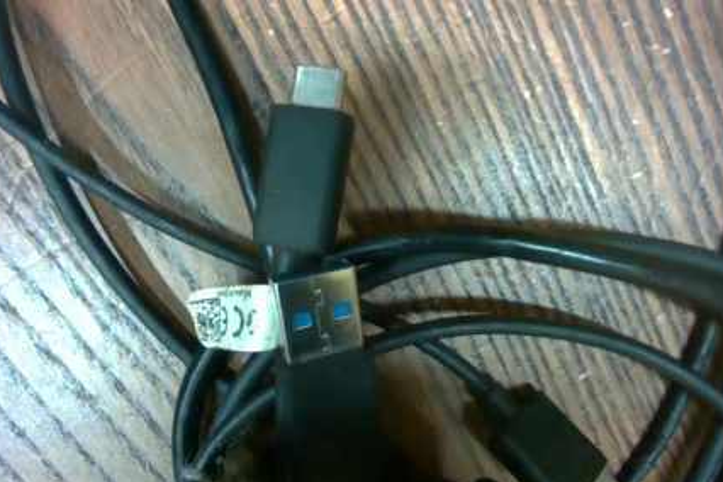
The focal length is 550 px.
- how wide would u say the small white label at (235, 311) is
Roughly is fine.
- 1 centimeter or so.
